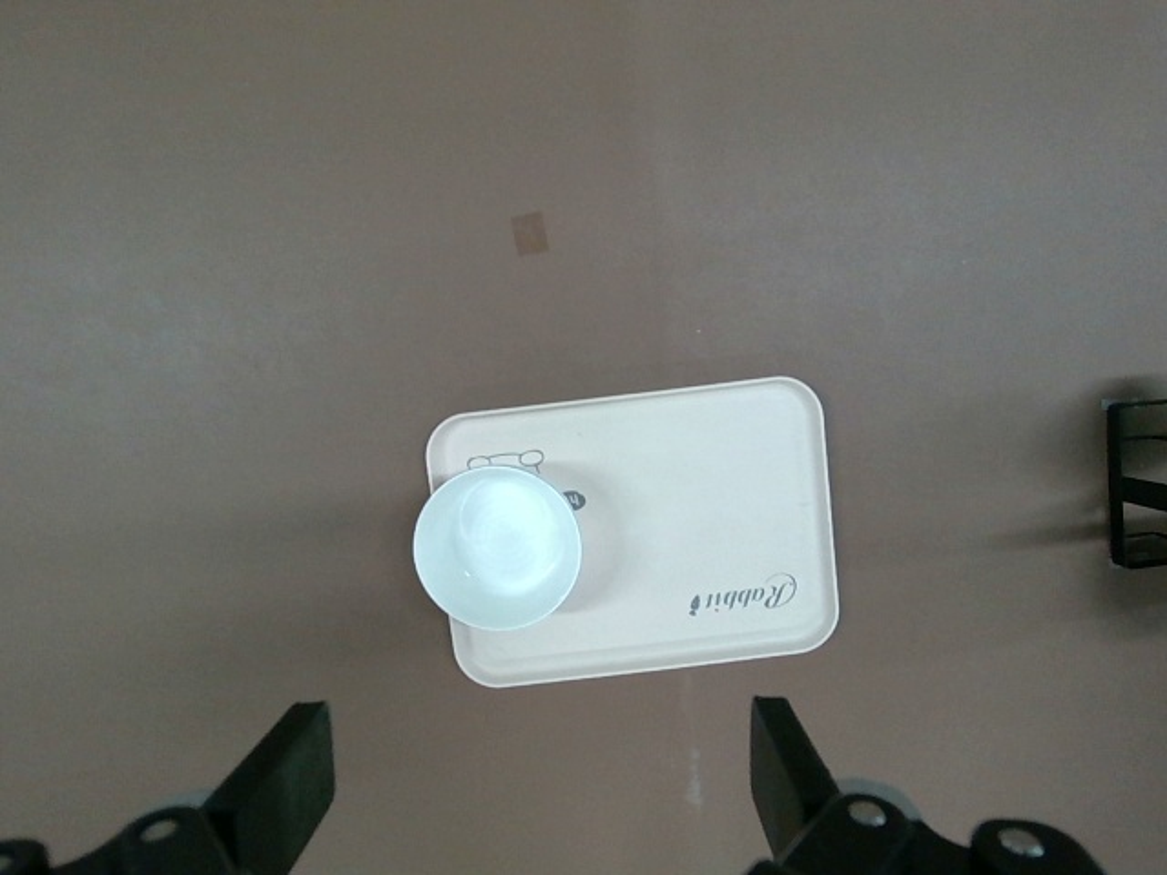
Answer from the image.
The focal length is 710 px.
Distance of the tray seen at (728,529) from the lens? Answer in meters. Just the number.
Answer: 0.553
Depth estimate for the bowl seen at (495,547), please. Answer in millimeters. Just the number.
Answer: 541
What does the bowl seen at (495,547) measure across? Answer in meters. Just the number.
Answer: 0.119
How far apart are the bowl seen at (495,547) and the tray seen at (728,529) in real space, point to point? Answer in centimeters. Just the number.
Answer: 18.2
